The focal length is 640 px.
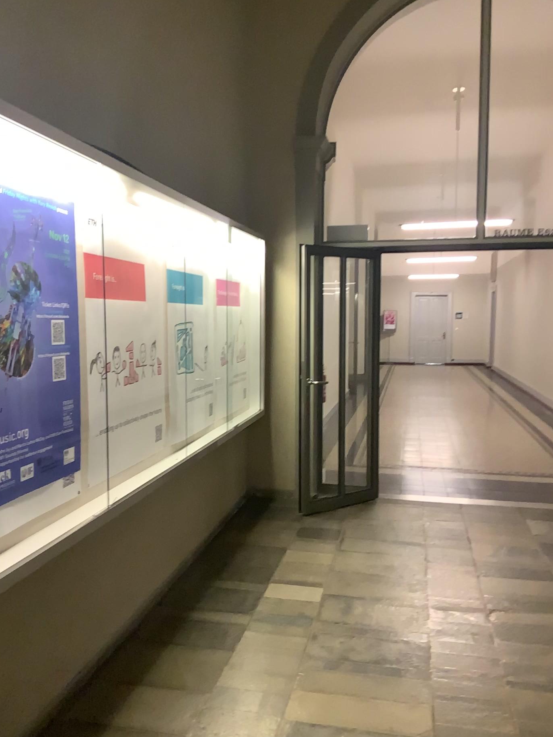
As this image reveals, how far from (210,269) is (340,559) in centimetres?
201

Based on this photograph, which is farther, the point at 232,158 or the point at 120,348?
the point at 232,158

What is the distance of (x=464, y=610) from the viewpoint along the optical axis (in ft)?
11.0

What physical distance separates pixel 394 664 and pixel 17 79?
2.79 meters

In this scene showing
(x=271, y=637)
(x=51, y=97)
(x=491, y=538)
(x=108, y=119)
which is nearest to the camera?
(x=51, y=97)

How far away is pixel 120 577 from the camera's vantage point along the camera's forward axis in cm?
306

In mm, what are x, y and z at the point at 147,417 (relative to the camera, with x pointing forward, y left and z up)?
(3280, 660, -251)

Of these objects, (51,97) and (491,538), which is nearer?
(51,97)

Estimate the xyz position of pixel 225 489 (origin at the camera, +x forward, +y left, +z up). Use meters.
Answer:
(4.68, 0.37, -0.89)

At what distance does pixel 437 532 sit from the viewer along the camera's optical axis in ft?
14.8

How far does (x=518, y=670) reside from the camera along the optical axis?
111 inches

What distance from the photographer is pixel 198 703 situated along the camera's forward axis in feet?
8.50

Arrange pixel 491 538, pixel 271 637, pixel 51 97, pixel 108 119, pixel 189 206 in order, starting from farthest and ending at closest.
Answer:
1. pixel 491 538
2. pixel 189 206
3. pixel 271 637
4. pixel 108 119
5. pixel 51 97

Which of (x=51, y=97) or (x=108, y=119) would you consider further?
(x=108, y=119)

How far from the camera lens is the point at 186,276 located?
369 cm

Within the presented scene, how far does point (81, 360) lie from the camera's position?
257 centimetres

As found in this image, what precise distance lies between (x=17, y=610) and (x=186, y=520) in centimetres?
167

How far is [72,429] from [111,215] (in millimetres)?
950

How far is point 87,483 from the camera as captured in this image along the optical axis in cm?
263

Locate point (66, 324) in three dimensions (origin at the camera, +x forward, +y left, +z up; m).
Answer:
(2.46, 0.81, 0.17)

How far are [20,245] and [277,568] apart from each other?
2549mm

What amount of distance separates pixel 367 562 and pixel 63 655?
2.02 m

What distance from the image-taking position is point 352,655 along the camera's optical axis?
116 inches
